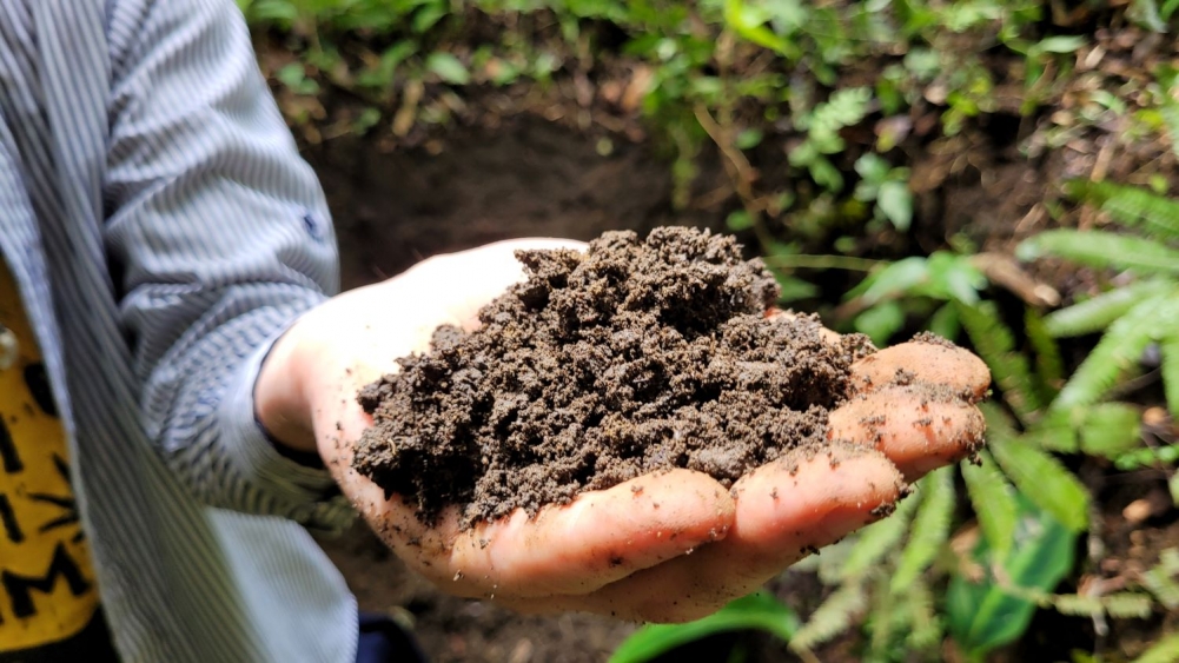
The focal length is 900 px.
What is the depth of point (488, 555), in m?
0.185
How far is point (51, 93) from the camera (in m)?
0.227
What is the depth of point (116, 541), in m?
0.248
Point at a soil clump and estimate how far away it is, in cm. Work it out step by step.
Location: (605, 380)
Opposite edges: (361, 441), (863, 338)
Apparent size = sqrt((863 - 361)^2 + (441 - 338)^2) = 512 px
Real size ≈ 12.0 cm
Distance from the camera = focal length * real size / apparent size = 900 * 12.0 / 512 = 21.1 cm
